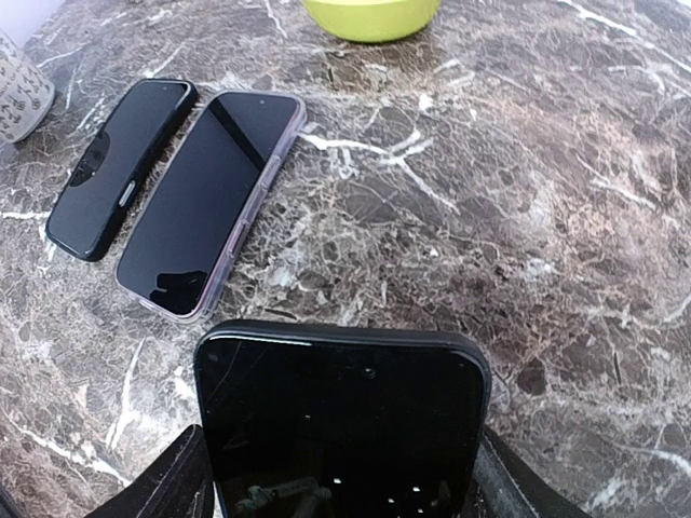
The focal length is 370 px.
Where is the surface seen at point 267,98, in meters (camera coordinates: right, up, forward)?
(-0.043, 0.102, 0.217)

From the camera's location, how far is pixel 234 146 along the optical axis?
0.684 feet

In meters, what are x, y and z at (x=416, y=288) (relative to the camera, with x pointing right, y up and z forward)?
(0.039, -0.014, 0.175)

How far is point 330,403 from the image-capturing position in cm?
8.2

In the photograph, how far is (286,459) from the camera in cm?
8.5

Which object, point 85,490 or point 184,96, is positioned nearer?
point 85,490

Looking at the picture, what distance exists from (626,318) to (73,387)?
325 mm

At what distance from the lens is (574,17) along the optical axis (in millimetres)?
227

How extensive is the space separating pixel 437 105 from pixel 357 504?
21.3 centimetres

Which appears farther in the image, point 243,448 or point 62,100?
point 62,100

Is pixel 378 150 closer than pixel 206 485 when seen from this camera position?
No

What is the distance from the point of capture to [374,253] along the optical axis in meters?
0.185

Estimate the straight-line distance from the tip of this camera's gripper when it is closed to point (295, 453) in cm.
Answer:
1.4

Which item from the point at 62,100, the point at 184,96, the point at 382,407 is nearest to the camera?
the point at 382,407

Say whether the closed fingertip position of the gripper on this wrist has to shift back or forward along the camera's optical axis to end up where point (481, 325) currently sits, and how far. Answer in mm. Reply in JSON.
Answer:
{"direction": "forward", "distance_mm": 70}

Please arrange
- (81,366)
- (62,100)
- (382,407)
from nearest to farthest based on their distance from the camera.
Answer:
(382,407) → (81,366) → (62,100)

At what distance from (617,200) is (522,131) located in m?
0.071

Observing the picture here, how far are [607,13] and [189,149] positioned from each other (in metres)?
0.381

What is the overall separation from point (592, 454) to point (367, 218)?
0.554 ft

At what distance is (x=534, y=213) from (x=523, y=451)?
121 millimetres

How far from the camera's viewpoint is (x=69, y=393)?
0.609 feet

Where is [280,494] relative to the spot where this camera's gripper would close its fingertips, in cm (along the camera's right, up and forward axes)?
(-1.6, -1.2, -0.7)

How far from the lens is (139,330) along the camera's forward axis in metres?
0.192

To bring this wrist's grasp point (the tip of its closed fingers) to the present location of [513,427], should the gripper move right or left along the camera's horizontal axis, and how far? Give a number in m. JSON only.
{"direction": "right", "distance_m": 0.081}

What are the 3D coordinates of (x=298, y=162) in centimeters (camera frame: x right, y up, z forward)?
(-2.2, 5.7, 21.1)

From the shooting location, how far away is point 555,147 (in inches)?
7.43

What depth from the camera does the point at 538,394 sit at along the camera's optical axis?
0.148 m
